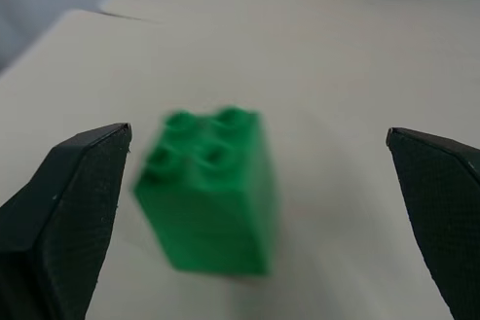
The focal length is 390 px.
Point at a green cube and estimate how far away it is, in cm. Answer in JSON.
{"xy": [207, 190], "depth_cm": 10.5}
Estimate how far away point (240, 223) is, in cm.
11.2
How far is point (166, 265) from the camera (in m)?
0.129
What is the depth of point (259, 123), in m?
0.130
